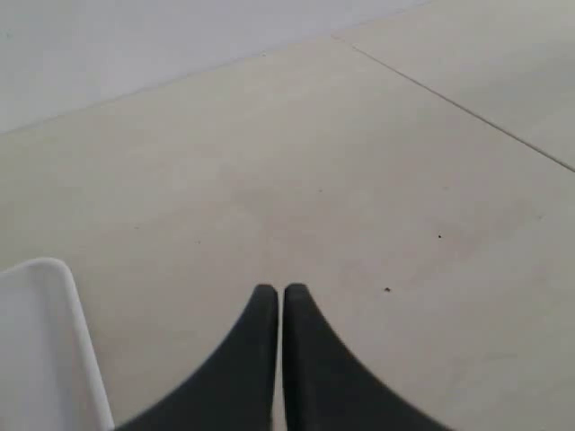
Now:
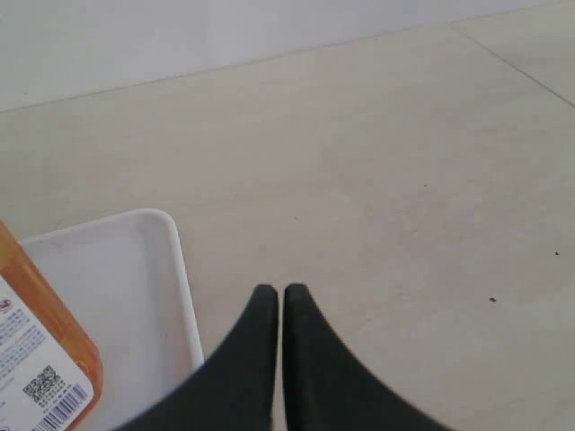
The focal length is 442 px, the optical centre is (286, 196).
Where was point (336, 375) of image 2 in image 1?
on the gripper
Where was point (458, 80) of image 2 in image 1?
[343, 86]
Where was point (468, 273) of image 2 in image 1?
[364, 268]
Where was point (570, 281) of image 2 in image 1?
[452, 260]
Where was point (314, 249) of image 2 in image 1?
[219, 270]
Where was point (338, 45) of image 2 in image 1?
[229, 64]
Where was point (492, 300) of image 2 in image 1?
[387, 290]
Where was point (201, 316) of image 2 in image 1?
[105, 362]
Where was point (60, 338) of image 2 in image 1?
out of view
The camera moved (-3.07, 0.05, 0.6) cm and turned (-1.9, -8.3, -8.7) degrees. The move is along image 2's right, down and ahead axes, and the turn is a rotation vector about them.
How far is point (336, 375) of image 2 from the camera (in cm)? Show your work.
Same point in image 1: it moves with the camera, so can't triangulate
Estimated depth ≈ 7.4 cm
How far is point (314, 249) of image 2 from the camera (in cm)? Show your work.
Same point in image 1: (219, 270)
Lens distortion: small
Without the rotation = (219, 270) rotated by (1.9, 8.3, 8.7) degrees = (274, 248)
Shift in x = 274 - 314 = -40 px
Pixels from centre = 274 - 286 = -12 px
Depth = (focal length * move right - pixels from centre * move ahead) / shift = (442 * (-3.07) - (-12) * 0.6) / (-40) = (-1356.94 - (-7.2)) / (-40) = -1349.74 / (-40) = 33.7 cm
